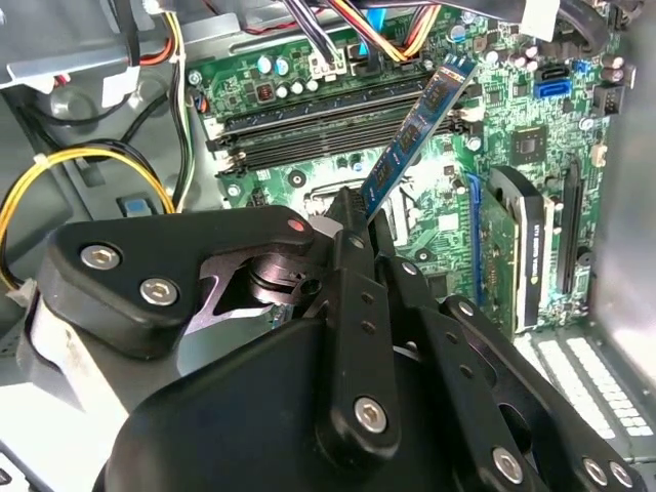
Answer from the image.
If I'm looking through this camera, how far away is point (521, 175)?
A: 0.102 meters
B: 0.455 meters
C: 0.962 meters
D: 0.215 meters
D
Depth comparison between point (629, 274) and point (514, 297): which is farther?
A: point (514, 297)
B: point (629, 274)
B
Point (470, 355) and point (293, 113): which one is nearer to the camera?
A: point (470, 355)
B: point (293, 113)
A
